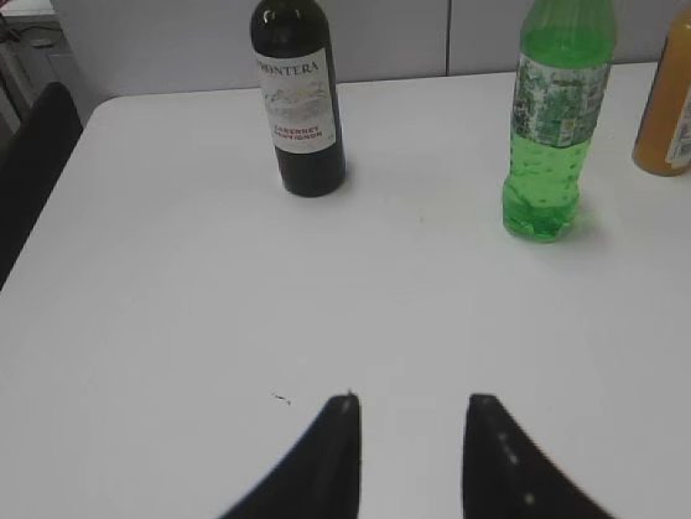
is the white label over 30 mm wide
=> Yes
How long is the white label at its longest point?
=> It comes to about 80 mm.
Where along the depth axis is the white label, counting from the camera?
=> 484 mm from the camera.
